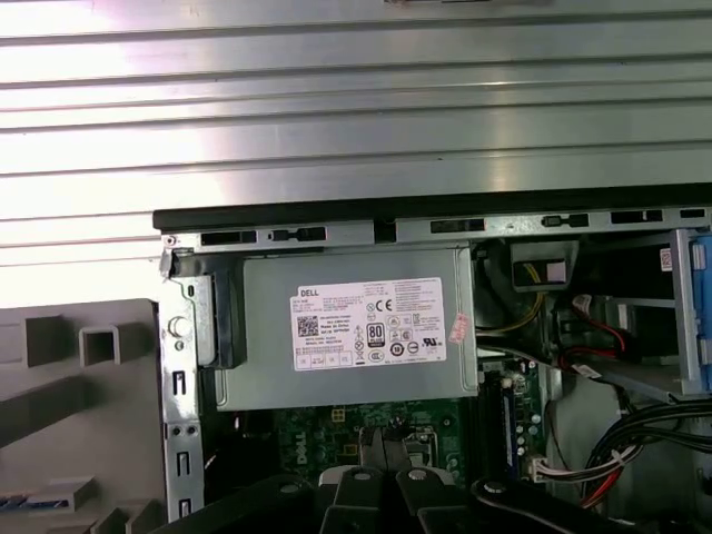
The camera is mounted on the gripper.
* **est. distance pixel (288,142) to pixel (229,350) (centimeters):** 22.9
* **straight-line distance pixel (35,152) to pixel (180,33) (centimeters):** 16.4
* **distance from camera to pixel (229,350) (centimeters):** 21.2
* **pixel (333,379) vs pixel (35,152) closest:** pixel (333,379)
